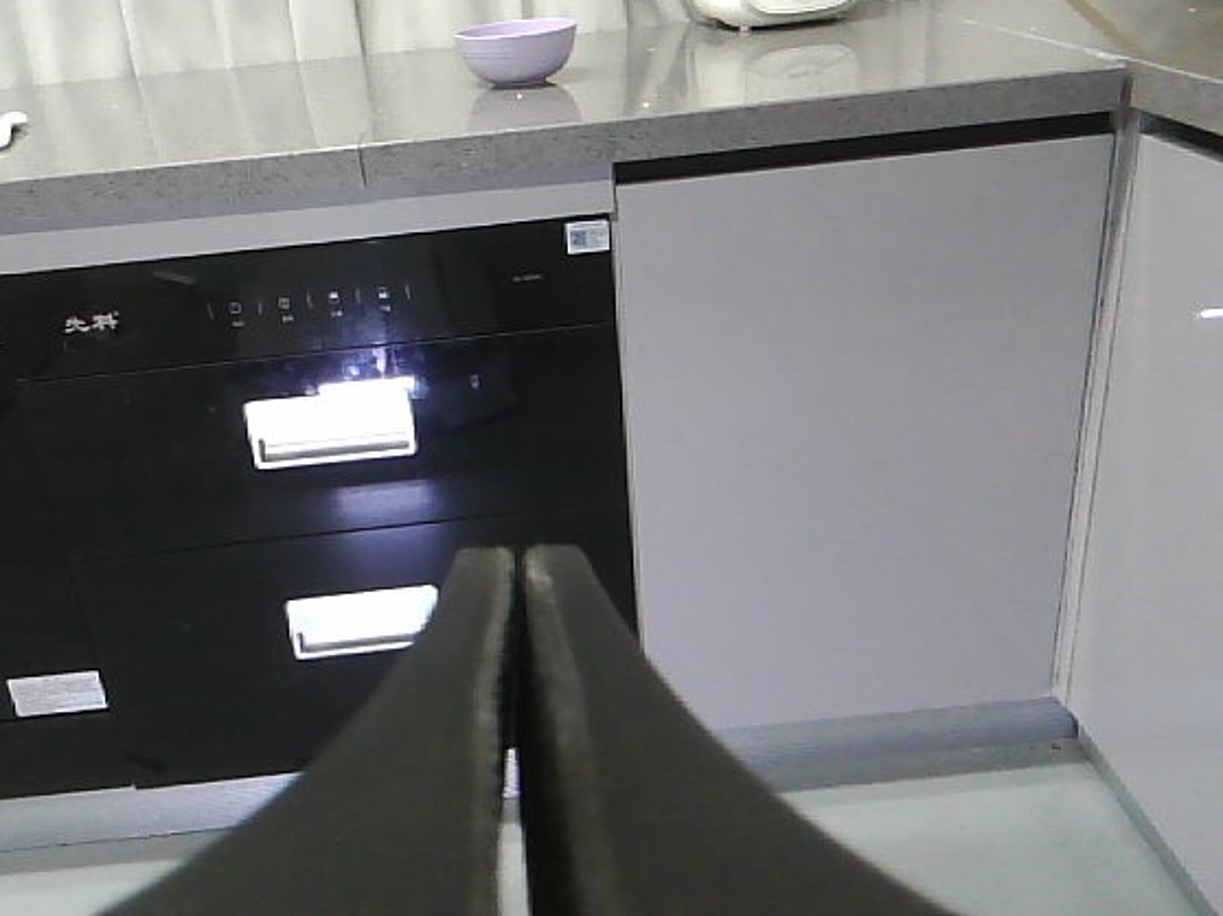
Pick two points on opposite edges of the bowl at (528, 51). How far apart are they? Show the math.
Actual span ≈ 11.0 cm
Opposite edges: (466, 59), (570, 46)
Apparent span = √((570 − 466)² + (59 − 46)²) = 105 px
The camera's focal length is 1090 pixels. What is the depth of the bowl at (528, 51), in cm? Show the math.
Distance = focal length × actual span / apparent span = 1090 × 11.0 / 105 = 114.2 cm
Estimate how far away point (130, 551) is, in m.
1.143
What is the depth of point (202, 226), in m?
1.003
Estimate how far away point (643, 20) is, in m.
1.573
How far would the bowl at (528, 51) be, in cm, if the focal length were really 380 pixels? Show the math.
Distance = focal length × actual span / apparent span = 380 × 11.0 / 105 = 39.8 cm
